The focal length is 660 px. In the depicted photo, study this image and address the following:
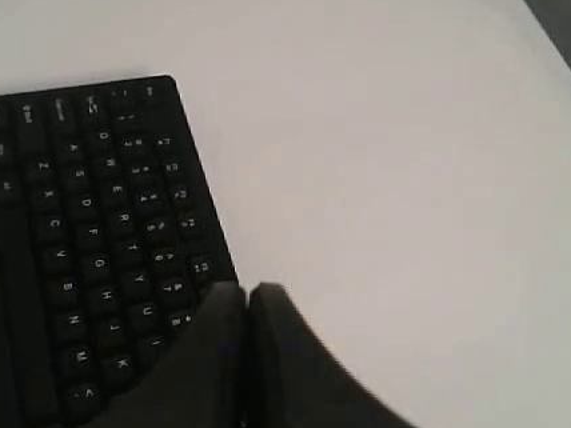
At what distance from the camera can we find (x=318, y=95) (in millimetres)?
480

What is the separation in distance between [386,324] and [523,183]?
0.168 metres

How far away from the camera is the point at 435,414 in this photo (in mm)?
401

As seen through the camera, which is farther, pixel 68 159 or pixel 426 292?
pixel 426 292

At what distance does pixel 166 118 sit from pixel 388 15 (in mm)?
227

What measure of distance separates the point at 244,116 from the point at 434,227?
0.150 meters

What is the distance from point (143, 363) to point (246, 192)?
0.134 m

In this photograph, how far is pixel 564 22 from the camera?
1.002m

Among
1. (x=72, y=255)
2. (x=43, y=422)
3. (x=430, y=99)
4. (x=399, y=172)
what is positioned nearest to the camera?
(x=43, y=422)

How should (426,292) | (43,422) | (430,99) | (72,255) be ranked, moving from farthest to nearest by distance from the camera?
(430,99)
(426,292)
(72,255)
(43,422)

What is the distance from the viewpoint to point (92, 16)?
45.3cm

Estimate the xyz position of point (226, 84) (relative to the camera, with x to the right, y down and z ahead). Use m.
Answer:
(-0.042, -0.092, 0.460)

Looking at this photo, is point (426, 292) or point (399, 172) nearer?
point (426, 292)

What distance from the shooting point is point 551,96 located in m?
0.551

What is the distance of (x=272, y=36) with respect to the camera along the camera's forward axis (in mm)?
492

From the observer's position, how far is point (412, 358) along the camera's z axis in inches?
16.23

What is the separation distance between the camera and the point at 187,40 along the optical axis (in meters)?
0.468

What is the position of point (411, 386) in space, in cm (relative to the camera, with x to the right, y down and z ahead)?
(7.4, 10.2, 40.4)

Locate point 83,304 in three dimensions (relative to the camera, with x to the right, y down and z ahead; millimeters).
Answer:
(-108, 49, 348)

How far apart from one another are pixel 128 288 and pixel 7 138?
0.117 m

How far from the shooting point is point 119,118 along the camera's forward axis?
15.79 inches

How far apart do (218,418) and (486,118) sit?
0.485 meters

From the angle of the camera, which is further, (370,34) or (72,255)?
(370,34)
